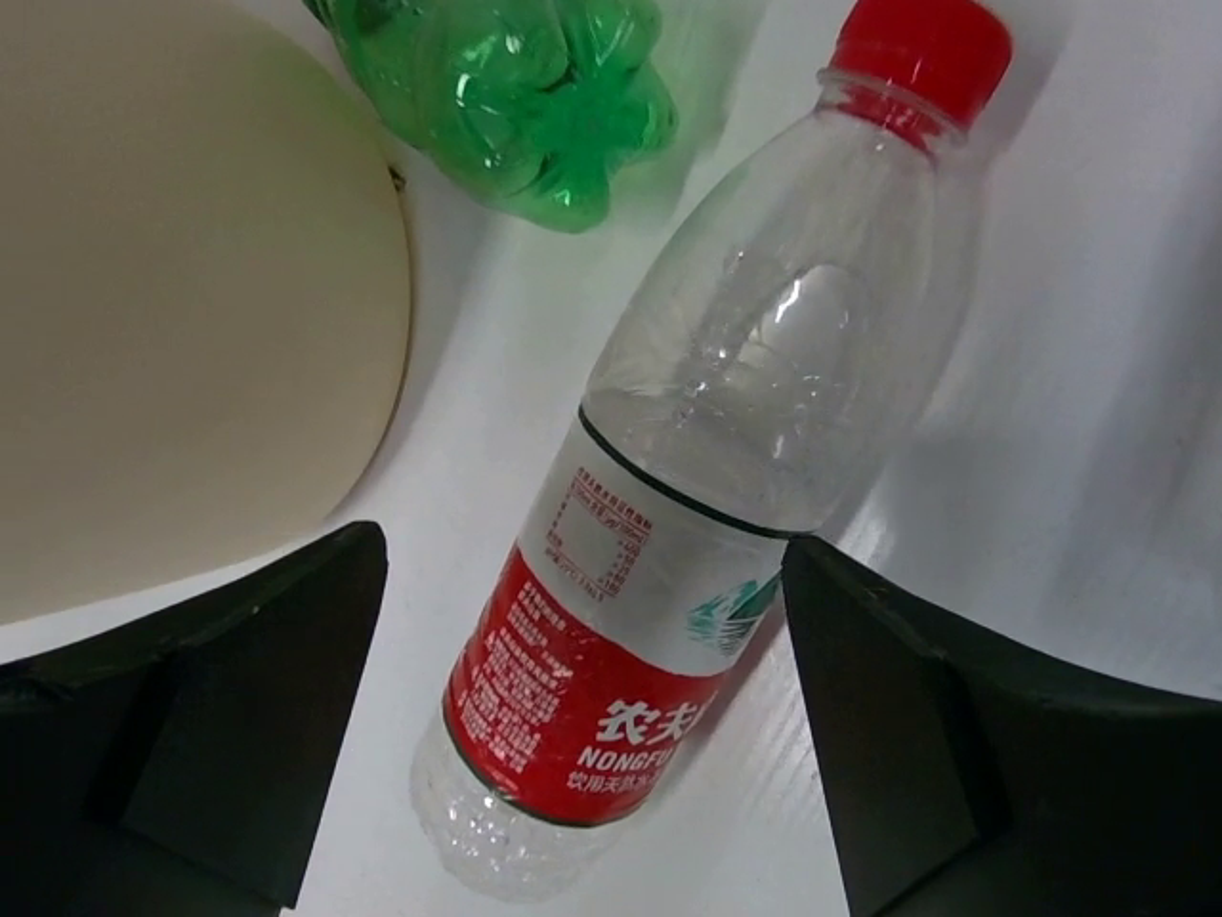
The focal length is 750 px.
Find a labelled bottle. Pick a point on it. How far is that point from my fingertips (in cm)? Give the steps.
Where the fingertips would meet: at (580, 549), depth ≈ 14.9 cm
Labelled bottle: at (783, 342), depth ≈ 14.6 cm
Forward = object depth − fingertip depth = 14.6 − 14.9 = -0.3 cm
Right of the fingertips ≈ 4.0 cm
Down from the fingertips ≈ -4.0 cm
Distance = √(forward² + right² + down²) = √((-0.3)² + 4.0² + (-4.0)²) = 5.7 cm
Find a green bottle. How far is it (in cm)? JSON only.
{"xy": [531, 100], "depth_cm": 16.7}
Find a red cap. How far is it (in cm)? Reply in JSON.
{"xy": [940, 48], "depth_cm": 13.4}
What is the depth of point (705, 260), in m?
0.158
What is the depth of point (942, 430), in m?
0.175
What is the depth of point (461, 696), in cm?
18.4
